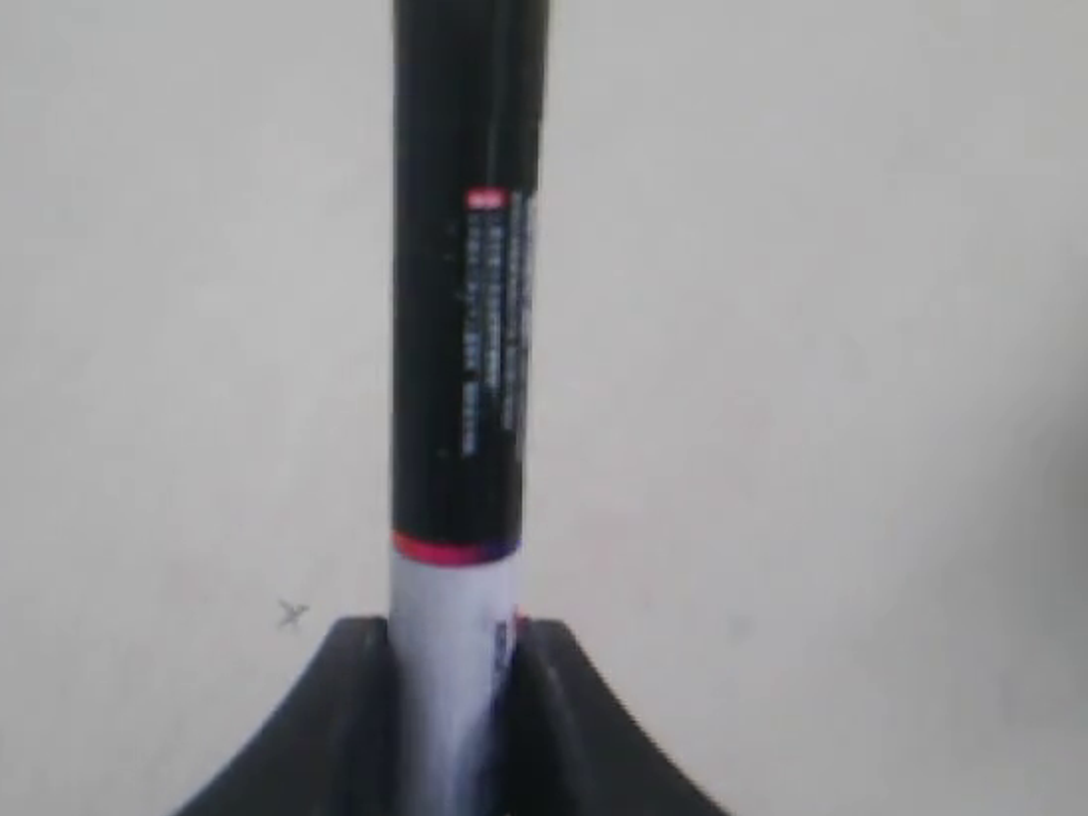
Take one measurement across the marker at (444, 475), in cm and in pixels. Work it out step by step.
Actual size ≈ 1.3 cm
Edge pixels: (391, 475), (522, 477)
Apparent size = √((522 - 391)² + (477 - 475)²) = 131 px
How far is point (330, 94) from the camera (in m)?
0.23
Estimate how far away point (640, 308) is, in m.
0.21
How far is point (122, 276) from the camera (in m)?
0.24
